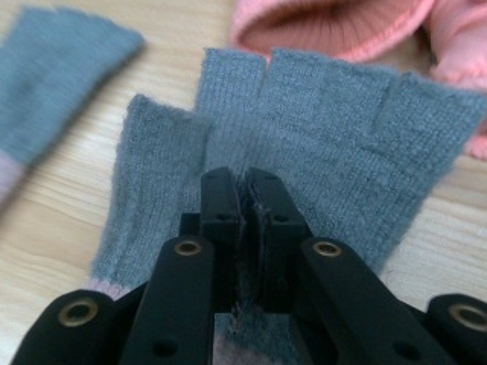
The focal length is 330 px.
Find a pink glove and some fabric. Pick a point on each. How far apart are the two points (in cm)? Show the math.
Pink glove: pixel (477, 28), depth ≈ 13.1 cm
Fabric: pixel (349, 29), depth ≈ 16.2 cm
Offset across the image ≈ 4.0 cm
Depth offset = 16.2 - 13.1 = 3.1 cm
Total distance = √(offset across the image² + depth offset²) = √(4.0² + 3.1²) = 5.1 cm
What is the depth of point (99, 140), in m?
0.174
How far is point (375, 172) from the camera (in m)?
0.096
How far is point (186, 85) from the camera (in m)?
0.186
